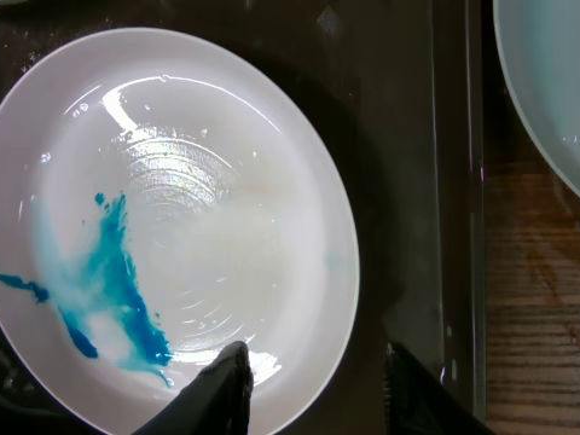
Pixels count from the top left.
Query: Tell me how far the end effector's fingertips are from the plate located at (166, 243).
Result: Approximately 0.116 metres.
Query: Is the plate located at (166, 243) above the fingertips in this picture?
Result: Yes.
